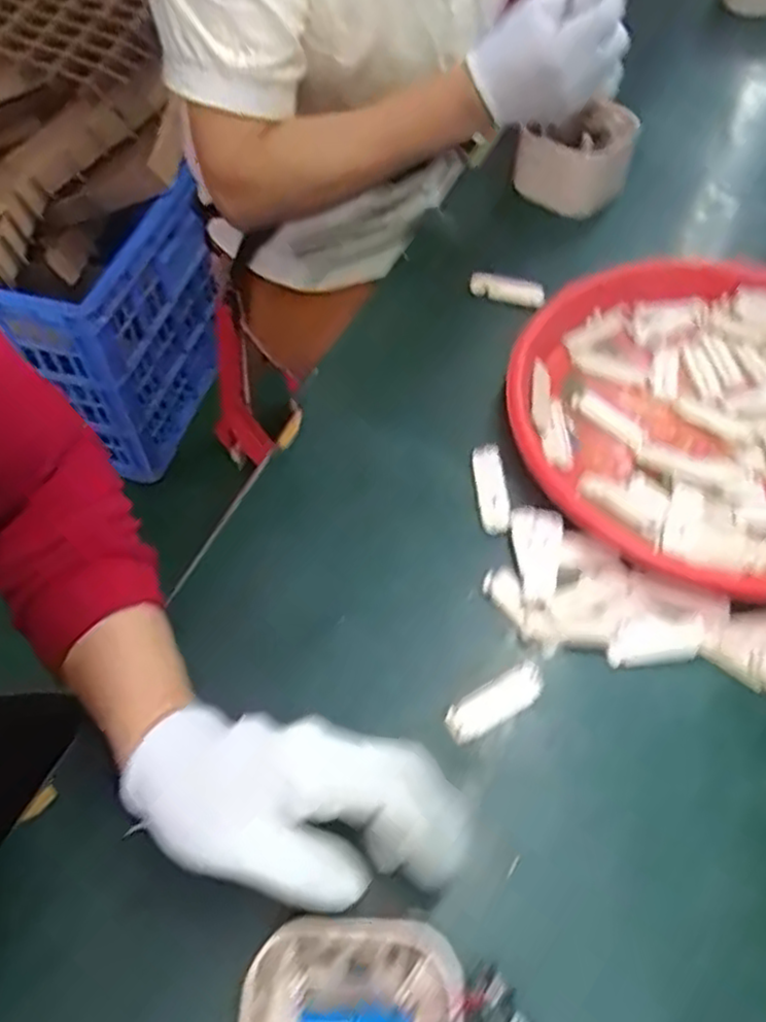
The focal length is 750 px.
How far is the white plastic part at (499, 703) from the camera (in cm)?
43.0
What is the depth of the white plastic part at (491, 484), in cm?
51.3
